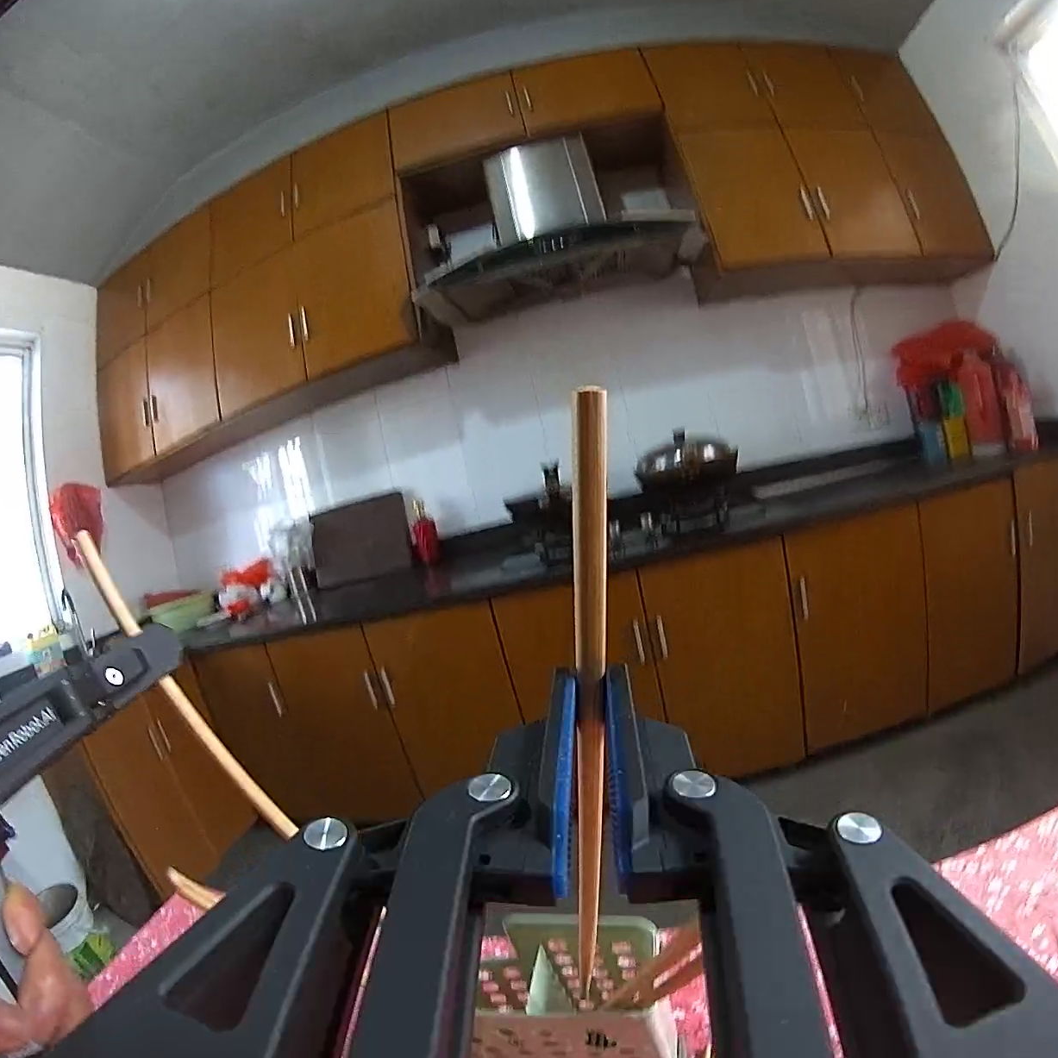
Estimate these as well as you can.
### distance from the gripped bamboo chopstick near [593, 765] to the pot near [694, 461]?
1392 mm

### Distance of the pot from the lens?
1446 mm

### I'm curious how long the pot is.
291 mm

